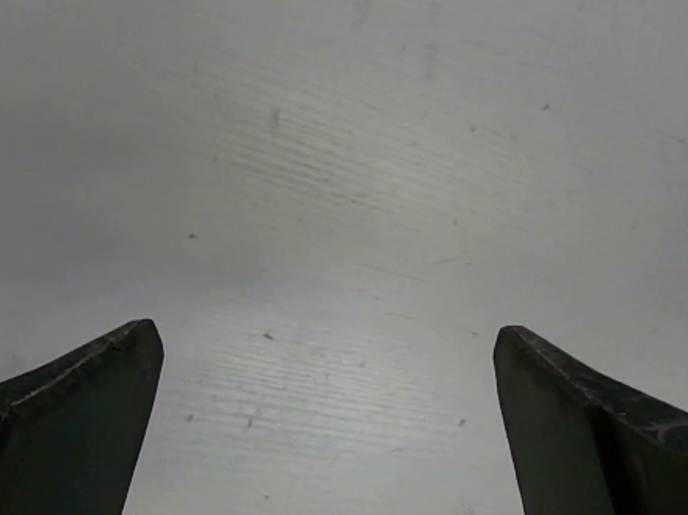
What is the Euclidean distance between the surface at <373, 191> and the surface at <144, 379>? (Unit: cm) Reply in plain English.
The direct distance between the surface at <373, 191> and the surface at <144, 379> works out to 12.4 cm.
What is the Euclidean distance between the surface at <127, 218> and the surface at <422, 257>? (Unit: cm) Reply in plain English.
The direct distance between the surface at <127, 218> and the surface at <422, 257> works out to 11.3 cm.
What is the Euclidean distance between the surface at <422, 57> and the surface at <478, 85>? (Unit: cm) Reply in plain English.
The direct distance between the surface at <422, 57> and the surface at <478, 85> works out to 2.6 cm.
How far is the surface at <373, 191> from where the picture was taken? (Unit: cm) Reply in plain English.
From the viewpoint of this photo, the surface at <373, 191> is 23.8 cm away.
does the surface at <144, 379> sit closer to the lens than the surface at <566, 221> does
Yes
